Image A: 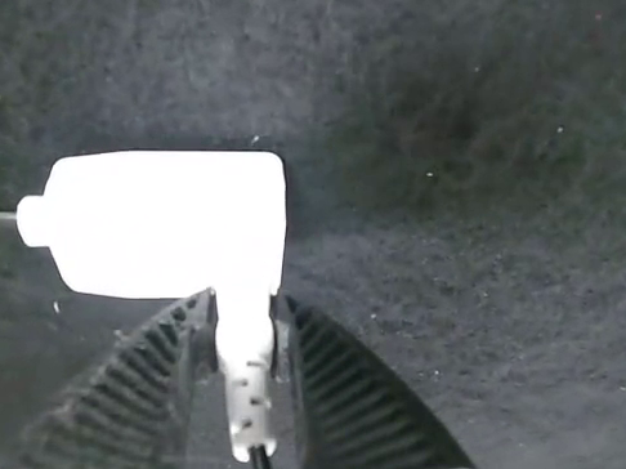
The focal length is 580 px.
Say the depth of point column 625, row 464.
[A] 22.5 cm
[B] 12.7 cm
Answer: [A] 22.5 cm
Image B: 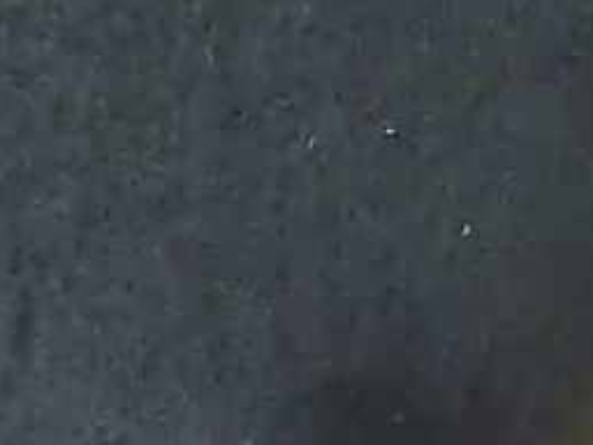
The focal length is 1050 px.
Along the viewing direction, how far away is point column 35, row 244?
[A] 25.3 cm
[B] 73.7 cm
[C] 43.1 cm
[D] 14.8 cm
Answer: [D] 14.8 cm
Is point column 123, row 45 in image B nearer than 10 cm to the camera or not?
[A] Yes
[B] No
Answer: [B] No
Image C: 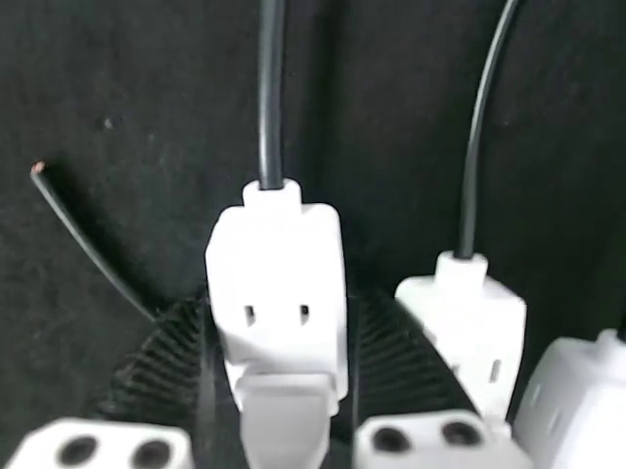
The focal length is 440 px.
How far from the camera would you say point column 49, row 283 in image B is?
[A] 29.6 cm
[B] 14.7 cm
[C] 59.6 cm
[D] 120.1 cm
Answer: [B] 14.7 cm
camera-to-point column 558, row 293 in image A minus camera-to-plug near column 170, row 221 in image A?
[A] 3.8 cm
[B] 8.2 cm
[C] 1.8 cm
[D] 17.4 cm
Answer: [A] 3.8 cm
